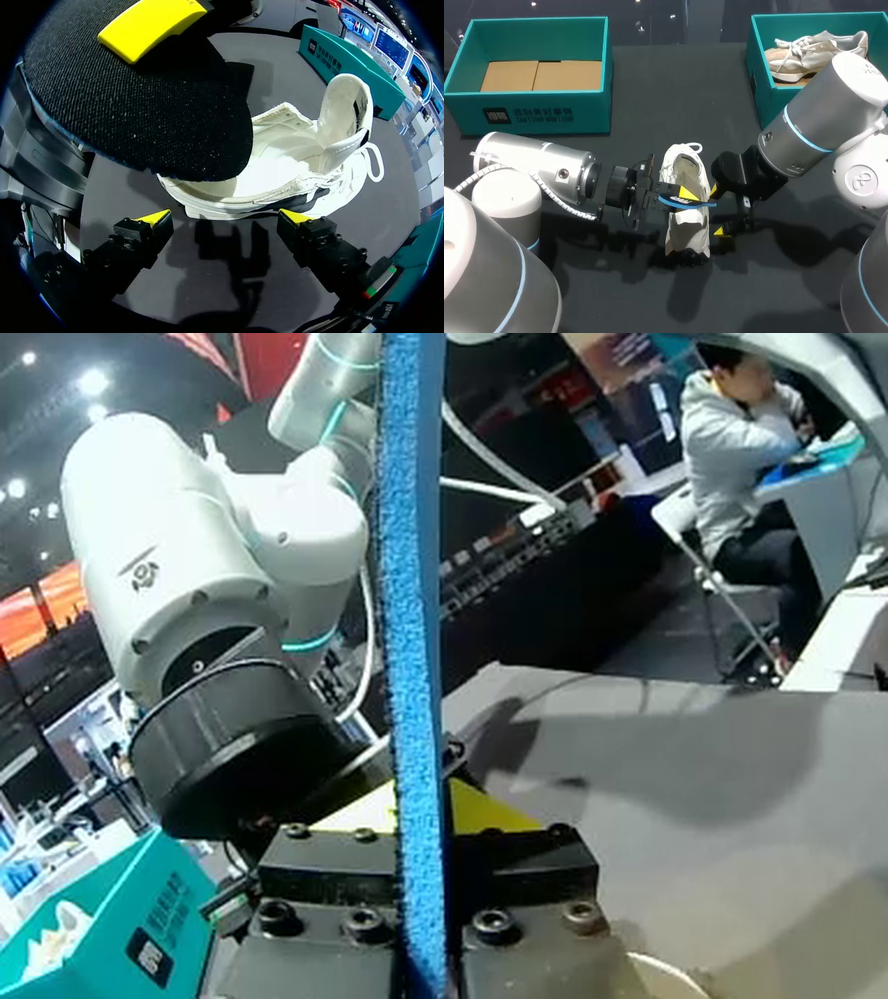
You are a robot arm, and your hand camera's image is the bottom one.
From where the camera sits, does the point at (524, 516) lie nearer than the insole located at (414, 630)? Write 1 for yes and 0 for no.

0

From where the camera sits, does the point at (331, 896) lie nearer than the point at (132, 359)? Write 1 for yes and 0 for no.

1

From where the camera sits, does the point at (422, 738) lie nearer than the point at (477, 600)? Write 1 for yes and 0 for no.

1

